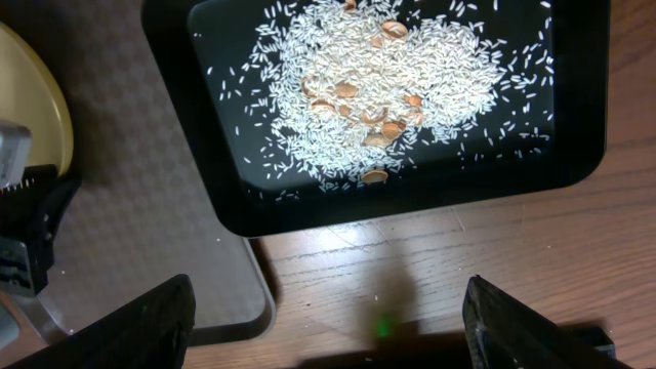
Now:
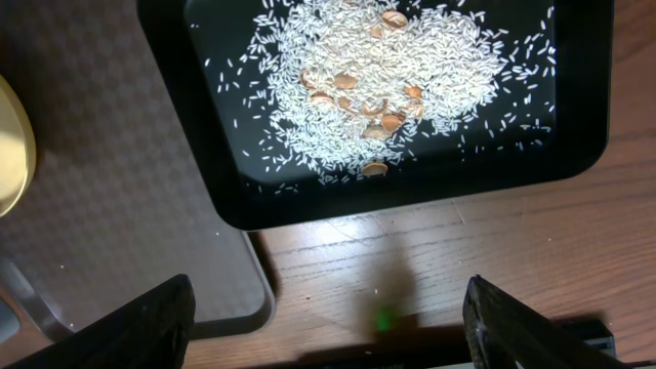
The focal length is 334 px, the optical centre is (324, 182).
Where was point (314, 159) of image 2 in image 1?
[314, 166]
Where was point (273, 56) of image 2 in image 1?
[274, 65]
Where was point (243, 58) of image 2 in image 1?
[245, 67]
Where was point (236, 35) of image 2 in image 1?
[238, 44]
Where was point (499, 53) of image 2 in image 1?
[498, 63]
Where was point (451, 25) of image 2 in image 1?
[450, 35]
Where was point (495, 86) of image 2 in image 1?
[494, 95]
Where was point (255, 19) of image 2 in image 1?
[257, 29]
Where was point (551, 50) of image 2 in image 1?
[549, 60]
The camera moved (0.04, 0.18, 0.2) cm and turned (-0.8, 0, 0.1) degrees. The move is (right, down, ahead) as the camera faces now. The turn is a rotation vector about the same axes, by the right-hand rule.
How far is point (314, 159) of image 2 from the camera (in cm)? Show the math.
Match in image 1: (314, 166)
Lens distortion: small
Without the rotation = (314, 166) rotated by (0.8, 0, -0.1) degrees = (314, 161)
Disparity in y = 161 - 159 = 2 px, too small to triangulate
Depth by eye ≈ 27.4 cm
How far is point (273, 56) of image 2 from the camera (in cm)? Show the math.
Match in image 1: (274, 65)
Lens distortion: small
Without the rotation = (274, 65) rotated by (0.8, 0, -0.1) degrees = (274, 60)
Disparity in y = 60 - 56 = 4 px, too small to triangulate
Depth by eye ≈ 24.7 cm
